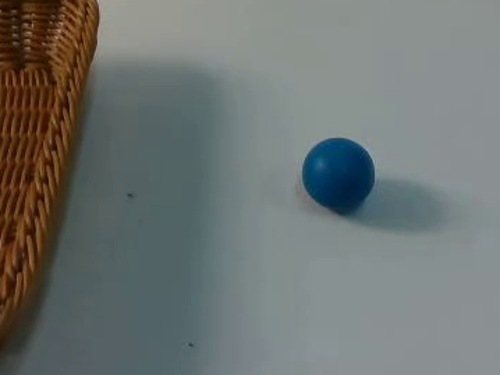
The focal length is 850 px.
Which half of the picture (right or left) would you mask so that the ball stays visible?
left
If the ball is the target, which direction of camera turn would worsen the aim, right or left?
left
